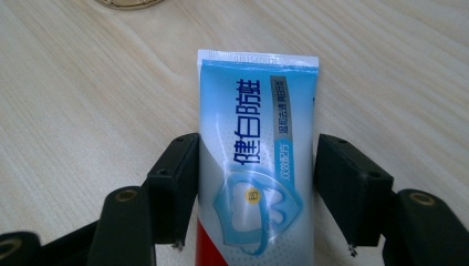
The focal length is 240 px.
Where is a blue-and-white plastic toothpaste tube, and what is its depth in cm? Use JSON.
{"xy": [258, 85], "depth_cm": 10.6}
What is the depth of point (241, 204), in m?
0.088
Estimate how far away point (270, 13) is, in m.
0.133
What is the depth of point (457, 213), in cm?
10.5
